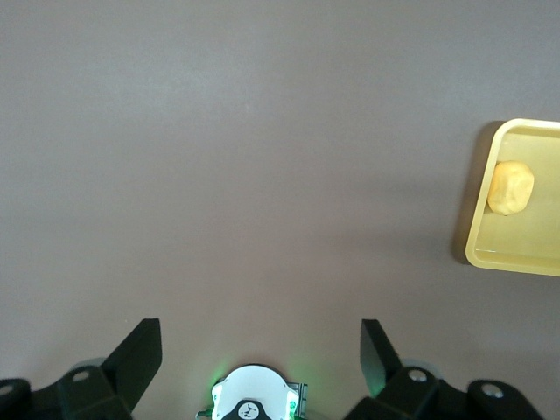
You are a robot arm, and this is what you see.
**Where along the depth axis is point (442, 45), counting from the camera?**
approx. 54.3 centimeters

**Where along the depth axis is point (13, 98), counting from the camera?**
approx. 61.6 centimeters

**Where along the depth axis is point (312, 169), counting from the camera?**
approx. 60.7 centimeters

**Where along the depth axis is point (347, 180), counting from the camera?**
approx. 60.7 centimeters

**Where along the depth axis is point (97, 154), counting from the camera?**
approx. 63.1 centimeters

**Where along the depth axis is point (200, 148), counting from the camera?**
approx. 61.3 centimeters

